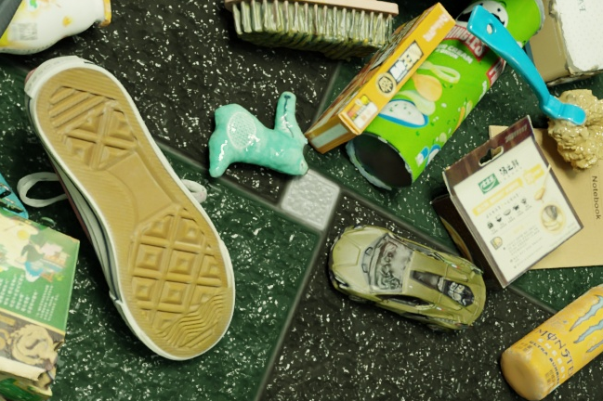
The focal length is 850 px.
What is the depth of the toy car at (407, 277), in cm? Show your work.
Opposite edges: (330, 249), (485, 302)
Real size parallel to the image plane ≈ 14.8 cm
Apparent size = sqrt((485 - 330)^2 + (302 - 249)^2) = 164 px
Distance from the camera = focal length * real size / apparent size = 850 * 14.8 / 164 = 76.7 cm
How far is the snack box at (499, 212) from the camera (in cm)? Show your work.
Opposite edges: (470, 152), (542, 259)
Real size parallel to the image plane ≈ 12.4 cm
Apparent size = sqrt((542 - 470)^2 + (259 - 152)^2) = 129 px
Distance from the camera = focal length * real size / apparent size = 850 * 12.4 / 129 = 81.7 cm
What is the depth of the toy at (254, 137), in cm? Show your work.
Opposite edges: (208, 142), (307, 142)
Real size parallel to the image plane ≈ 8.2 cm
Apparent size = 307 - 208 = 99 px
Distance from the camera = focal length * real size / apparent size = 850 * 8.2 / 99 = 70.4 cm
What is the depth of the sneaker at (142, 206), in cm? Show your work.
Opposite edges: (49, 59), (210, 348)
Real size parallel to the image plane ≈ 24.0 cm
Apparent size = sqrt((210 - 49)^2 + (348 - 59)^2) = 331 px
Distance from the camera = focal length * real size / apparent size = 850 * 24.0 / 331 = 61.6 cm
